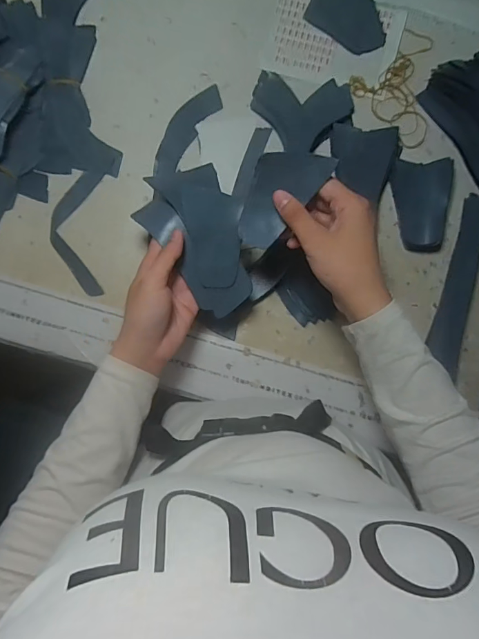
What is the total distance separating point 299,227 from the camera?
0.331 meters

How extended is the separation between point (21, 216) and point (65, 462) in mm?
279

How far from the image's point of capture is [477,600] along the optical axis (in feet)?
0.529

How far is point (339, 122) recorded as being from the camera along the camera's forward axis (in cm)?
47.1

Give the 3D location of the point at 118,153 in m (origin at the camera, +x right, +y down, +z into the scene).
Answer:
(-0.134, -0.183, 0.478)

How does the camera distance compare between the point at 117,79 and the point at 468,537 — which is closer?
the point at 468,537

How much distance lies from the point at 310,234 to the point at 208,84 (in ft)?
0.887

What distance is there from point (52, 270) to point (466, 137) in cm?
47.1

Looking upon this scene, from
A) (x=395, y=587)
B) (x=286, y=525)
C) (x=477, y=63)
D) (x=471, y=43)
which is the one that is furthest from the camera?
(x=471, y=43)

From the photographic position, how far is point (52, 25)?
0.475m

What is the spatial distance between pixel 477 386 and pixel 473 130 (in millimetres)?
275

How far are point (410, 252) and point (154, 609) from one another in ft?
1.413

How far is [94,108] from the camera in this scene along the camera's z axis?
478 mm

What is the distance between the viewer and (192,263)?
388 millimetres

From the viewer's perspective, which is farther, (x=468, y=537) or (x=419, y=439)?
(x=419, y=439)

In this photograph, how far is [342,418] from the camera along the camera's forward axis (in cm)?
45.4

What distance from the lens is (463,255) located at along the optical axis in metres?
0.463

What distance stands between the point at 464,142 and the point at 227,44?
285mm

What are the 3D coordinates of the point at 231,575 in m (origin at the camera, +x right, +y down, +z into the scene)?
(-0.003, 0.096, 0.162)

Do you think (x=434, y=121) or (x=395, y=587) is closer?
(x=395, y=587)

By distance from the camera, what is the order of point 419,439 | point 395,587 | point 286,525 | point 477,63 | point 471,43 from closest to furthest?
point 395,587, point 286,525, point 419,439, point 477,63, point 471,43

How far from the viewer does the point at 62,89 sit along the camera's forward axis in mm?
473

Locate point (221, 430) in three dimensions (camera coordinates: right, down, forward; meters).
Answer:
(-0.014, 0.087, 0.338)
